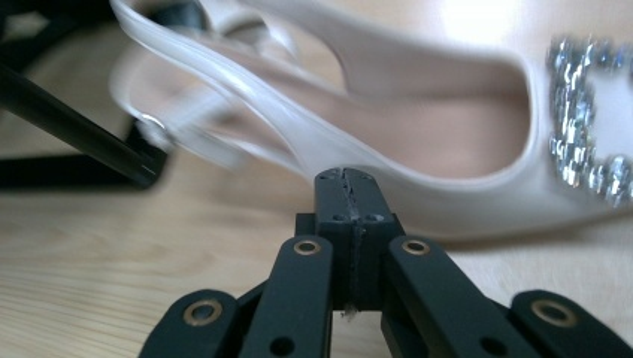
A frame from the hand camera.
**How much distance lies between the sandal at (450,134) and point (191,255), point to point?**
14.9 cm.

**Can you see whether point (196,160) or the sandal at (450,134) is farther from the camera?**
Point (196,160).

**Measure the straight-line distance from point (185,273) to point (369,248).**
12.9 cm.

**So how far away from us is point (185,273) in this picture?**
17.3 cm.

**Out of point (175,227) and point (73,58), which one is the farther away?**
Point (73,58).

